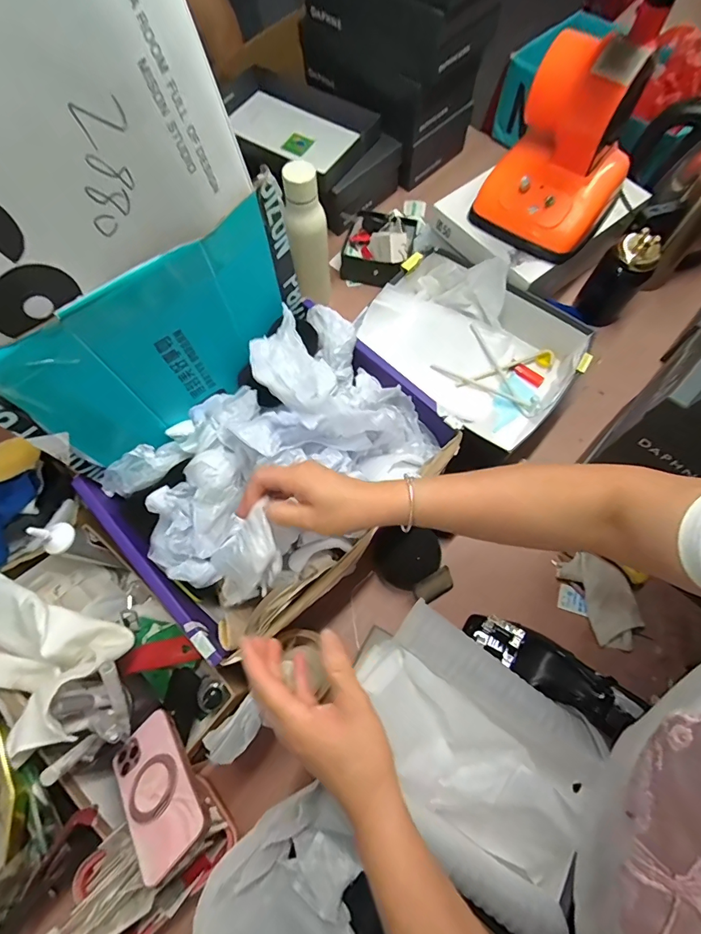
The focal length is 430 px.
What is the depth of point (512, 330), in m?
0.653
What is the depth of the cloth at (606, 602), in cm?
59.5
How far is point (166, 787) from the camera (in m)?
0.436
